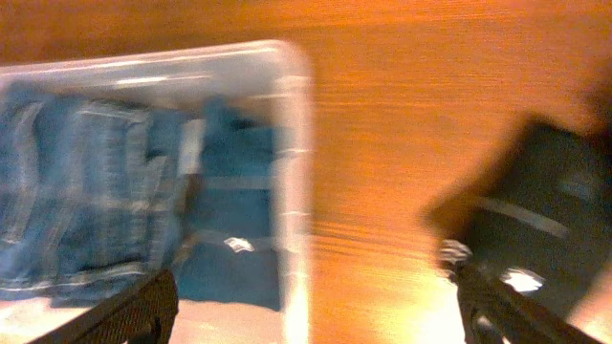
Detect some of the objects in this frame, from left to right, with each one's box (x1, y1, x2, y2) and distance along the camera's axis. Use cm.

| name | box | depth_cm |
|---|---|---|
| clear plastic bin | [0, 40, 312, 344] | 38.3 |
| folded blue jeans | [0, 83, 187, 306] | 32.7 |
| folded dark blue cloth | [176, 97, 281, 311] | 35.1 |

